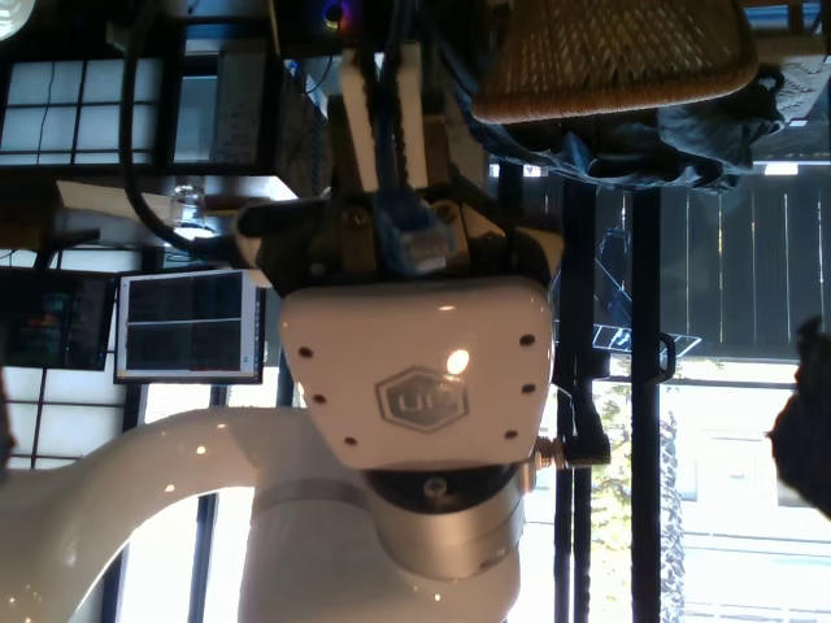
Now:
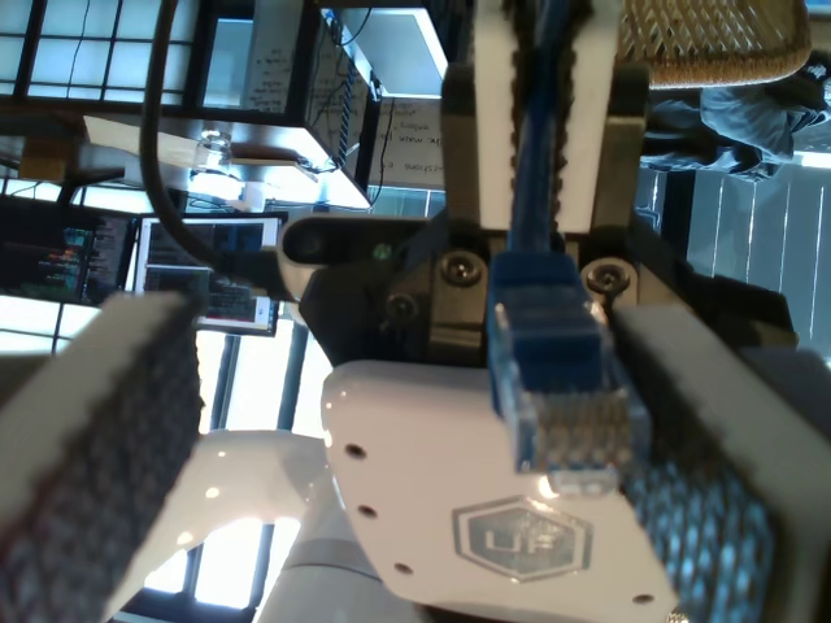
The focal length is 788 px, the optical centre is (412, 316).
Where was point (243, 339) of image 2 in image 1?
[230, 389]
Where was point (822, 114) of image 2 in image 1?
[777, 124]
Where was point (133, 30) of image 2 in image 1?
[99, 94]
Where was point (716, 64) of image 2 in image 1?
[669, 84]
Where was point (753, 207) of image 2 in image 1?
[720, 218]
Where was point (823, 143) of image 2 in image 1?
[783, 151]
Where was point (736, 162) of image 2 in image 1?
[698, 177]
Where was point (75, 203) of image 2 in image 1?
[52, 267]
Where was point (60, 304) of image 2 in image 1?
[43, 370]
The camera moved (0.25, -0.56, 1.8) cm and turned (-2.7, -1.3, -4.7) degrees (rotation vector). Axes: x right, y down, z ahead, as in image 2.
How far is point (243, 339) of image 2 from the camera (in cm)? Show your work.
In image 1: (230, 389)
Lens distortion: small
Corrected for the turn = (230, 389) rotated by (2.7, 1.3, 4.7) degrees = (245, 337)
Shift in x = 245 − 243 = 2 px, too small to triangulate
Estimated depth ≈ 256.6 cm
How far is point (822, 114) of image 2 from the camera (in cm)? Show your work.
In image 1: (777, 124)
Lens distortion: small
Corrected for the turn = (777, 124) rotated by (2.7, 1.3, 4.7) degrees = (820, 114)
Shift in x = 820 − 822 = -2 px, too small to triangulate
Estimated depth ≈ 180.5 cm
